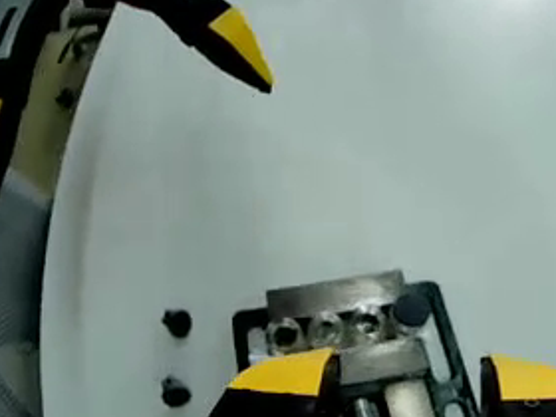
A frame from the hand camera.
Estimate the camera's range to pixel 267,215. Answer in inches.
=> 12.3 in
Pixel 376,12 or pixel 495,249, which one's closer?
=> Pixel 495,249
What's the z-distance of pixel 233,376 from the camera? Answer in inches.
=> 10.0 in
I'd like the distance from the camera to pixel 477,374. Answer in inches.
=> 9.2 in
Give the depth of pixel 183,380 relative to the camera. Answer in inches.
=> 10.1 in
